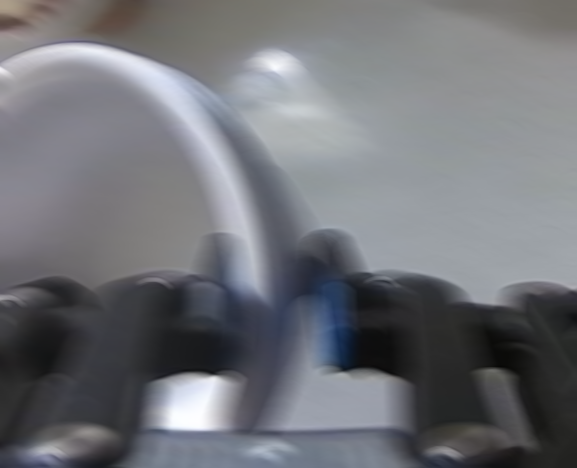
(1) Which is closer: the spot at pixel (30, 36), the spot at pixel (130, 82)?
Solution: The spot at pixel (130, 82).
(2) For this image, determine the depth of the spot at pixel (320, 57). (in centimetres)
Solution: 32.7 centimetres.
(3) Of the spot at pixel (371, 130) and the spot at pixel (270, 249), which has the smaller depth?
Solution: The spot at pixel (270, 249).
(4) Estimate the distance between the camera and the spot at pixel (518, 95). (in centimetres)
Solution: 27.7 centimetres.
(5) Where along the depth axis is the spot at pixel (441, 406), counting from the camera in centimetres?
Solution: 6.7 centimetres.
